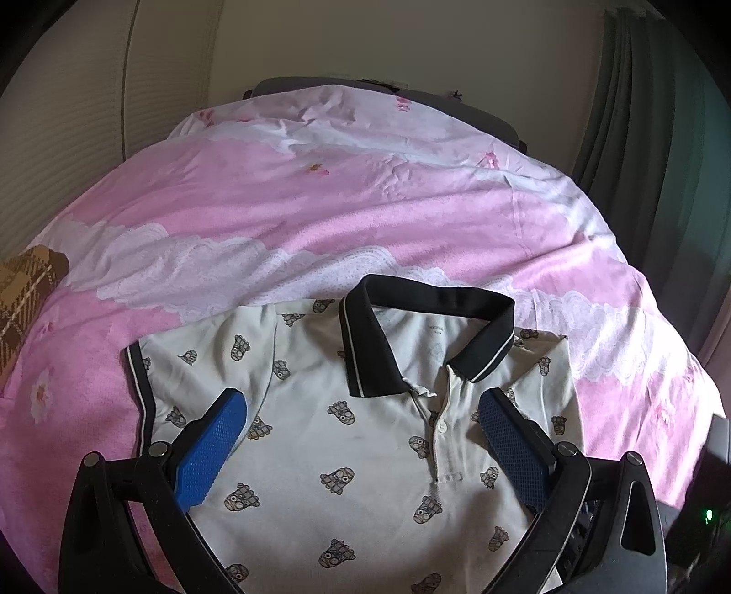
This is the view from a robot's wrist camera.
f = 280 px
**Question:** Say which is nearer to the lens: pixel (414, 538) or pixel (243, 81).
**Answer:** Pixel (414, 538) is closest.

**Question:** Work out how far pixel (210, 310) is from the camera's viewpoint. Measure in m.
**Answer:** It's roughly 0.239 metres from the lens.

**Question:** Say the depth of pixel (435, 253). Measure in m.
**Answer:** It's 0.305 metres away.

